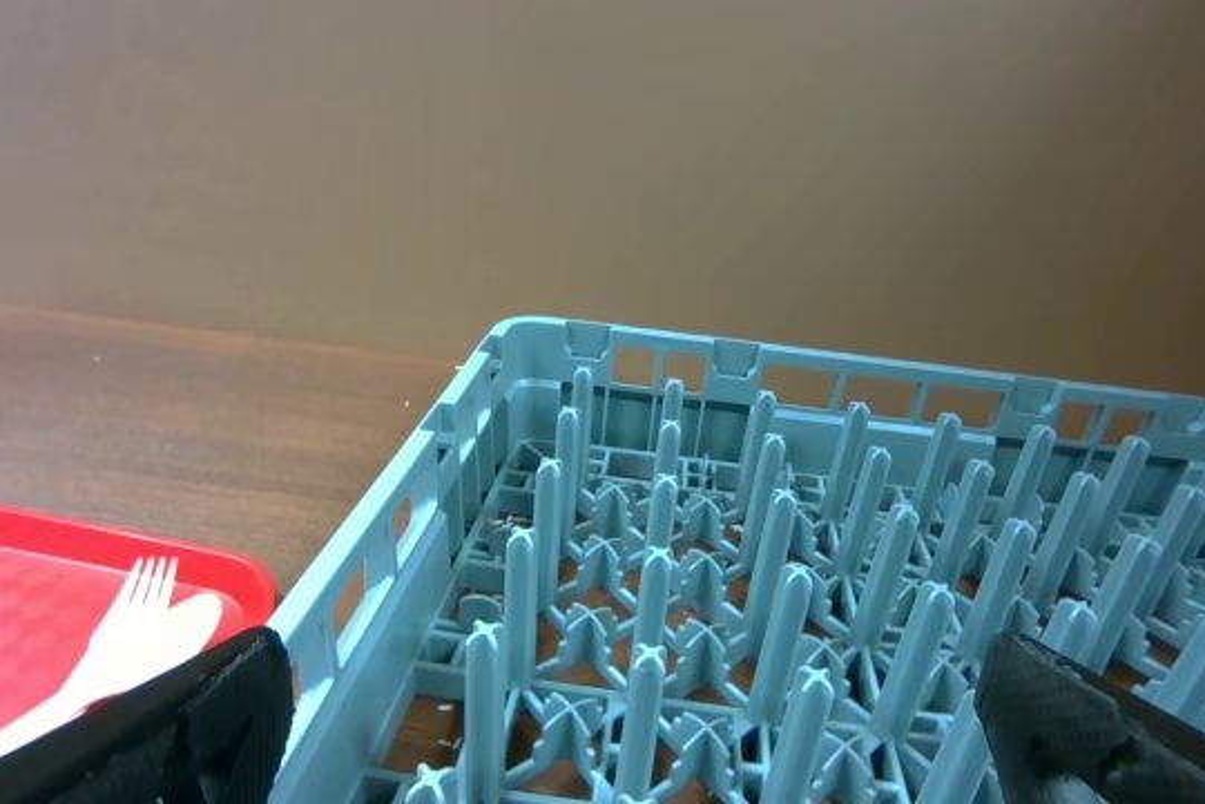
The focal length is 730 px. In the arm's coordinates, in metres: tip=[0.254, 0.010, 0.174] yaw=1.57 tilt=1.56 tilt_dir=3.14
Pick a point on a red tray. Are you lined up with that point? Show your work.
Red tray: pixel (30, 568)
Spot straight below the gripper: below the picture
Error right in the picture ≈ -0.283 m
Error up in the picture ≈ 0.213 m
Picture right, in the arm's axes = (cos(yaw), sin(yaw)) = (cos(1.57), sin(1.57)) = (0.001, 1.000)
Picture up, in the arm's axes = (-sin(yaw), cos(yaw)) = (-1.000, 0.001)
Move = error right × picture right + error up × picture up = -0.283 × (0.001, 1.000) + 0.213 × (-1.000, 0.001) = (-0.213, -0.283) m
New position = tip + move = (0.254, 0.010) + (-0.213, -0.283) = (0.041, -0.273) m
Distance to move = √((-0.213)² + (-0.283)²) = 0.354 m
Lined up (within 0.02 m)? 0.354 ≥ 0.02, so no
